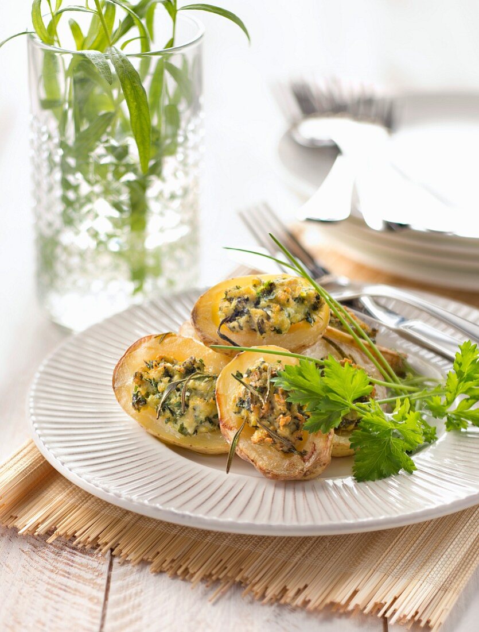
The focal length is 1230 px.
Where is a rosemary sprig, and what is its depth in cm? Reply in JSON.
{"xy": [264, 404], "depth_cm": 50.9}
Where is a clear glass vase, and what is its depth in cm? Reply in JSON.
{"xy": [109, 184], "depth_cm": 63.5}
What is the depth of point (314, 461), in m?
0.504
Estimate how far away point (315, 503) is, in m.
0.496
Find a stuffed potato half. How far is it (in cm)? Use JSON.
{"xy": [260, 312], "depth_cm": 53.6}
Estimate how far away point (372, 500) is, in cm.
49.8
